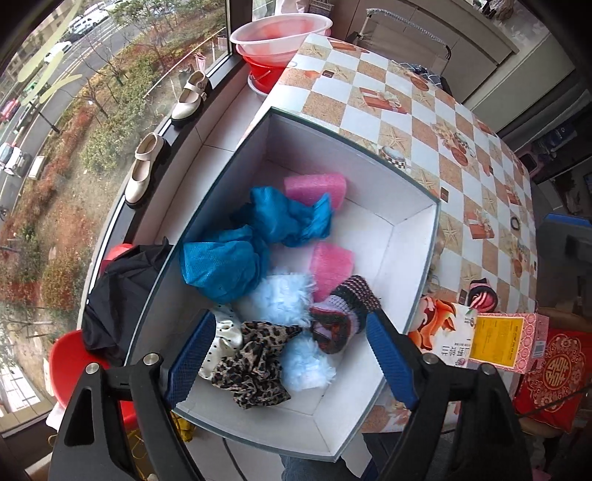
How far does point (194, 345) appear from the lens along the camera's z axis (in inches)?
3.25

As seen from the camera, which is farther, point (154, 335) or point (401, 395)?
point (154, 335)

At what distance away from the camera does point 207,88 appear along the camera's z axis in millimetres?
670

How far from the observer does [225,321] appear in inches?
7.66

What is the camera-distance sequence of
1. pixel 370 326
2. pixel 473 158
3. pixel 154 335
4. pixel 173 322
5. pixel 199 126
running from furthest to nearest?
pixel 199 126 > pixel 473 158 > pixel 173 322 > pixel 154 335 > pixel 370 326

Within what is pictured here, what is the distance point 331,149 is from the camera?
0.214m

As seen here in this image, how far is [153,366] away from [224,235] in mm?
140

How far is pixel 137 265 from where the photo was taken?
15.74 inches

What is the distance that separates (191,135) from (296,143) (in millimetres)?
707

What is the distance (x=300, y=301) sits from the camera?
207mm

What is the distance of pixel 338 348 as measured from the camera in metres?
0.190

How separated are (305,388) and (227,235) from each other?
167 mm

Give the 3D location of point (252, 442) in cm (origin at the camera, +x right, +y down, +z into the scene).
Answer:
(-3.2, 15.7, 13.7)

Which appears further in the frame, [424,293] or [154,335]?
[424,293]

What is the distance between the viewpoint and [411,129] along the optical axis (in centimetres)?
33.2

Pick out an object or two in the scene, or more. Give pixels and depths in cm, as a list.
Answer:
- white polka-dot cloth (221,336): 18.4 cm
- white box (414,237): 22.4 cm
- knitted striped cuff (343,314): 18.3 cm
- leopard-print scrunchie (255,366): 17.5 cm

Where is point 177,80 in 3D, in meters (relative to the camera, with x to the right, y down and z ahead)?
(-0.963, -1.466, 1.334)

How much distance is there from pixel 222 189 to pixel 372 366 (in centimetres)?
21.2
